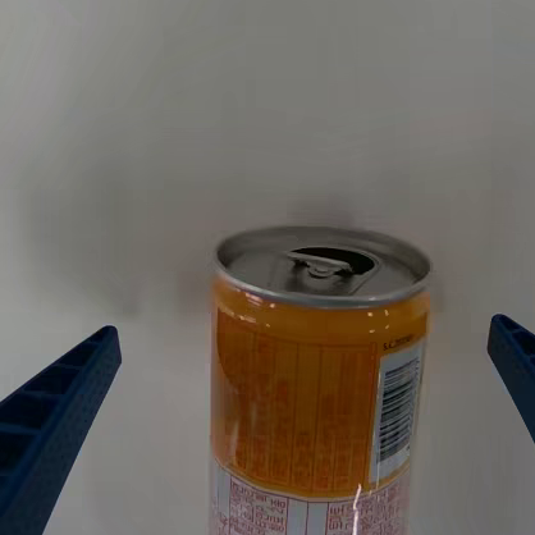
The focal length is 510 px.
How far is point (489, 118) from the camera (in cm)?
13.9
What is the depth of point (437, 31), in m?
0.13
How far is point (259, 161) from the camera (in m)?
0.14
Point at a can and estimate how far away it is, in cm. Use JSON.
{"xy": [320, 406], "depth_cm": 10.1}
